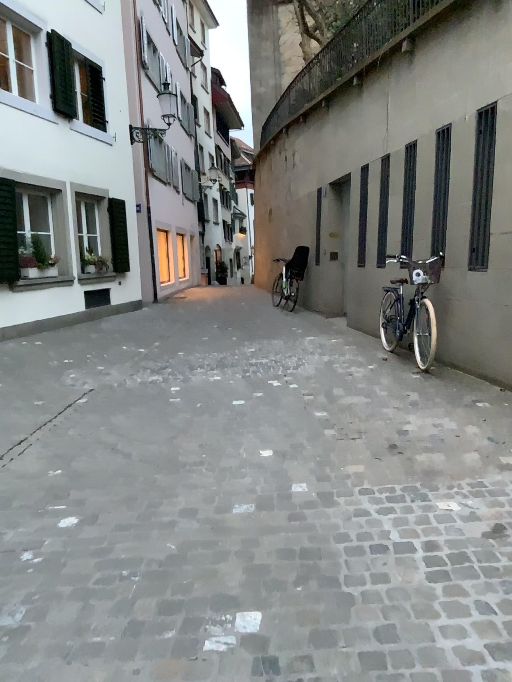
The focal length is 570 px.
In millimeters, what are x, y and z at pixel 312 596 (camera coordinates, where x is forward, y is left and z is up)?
(2053, -207, -953)

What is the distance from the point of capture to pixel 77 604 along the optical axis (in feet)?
6.93

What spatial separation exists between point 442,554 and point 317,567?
1.64 feet

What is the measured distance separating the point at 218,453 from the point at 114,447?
74 cm

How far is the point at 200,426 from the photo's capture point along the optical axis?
4.11m

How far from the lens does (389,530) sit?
246 cm

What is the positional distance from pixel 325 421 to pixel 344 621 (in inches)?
85.2

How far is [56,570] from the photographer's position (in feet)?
7.74

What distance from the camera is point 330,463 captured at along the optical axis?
10.7 feet

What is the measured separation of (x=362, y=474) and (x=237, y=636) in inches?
54.6

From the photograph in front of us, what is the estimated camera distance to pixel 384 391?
15.2 feet

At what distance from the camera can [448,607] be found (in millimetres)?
1932

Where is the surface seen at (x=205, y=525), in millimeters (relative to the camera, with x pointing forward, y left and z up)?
(2652, 231, -895)

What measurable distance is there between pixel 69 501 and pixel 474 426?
2.52 m

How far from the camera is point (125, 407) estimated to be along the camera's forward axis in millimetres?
4707

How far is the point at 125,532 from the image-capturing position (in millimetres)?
2629

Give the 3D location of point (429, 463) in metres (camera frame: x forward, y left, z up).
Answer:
(3.14, -0.97, -0.72)
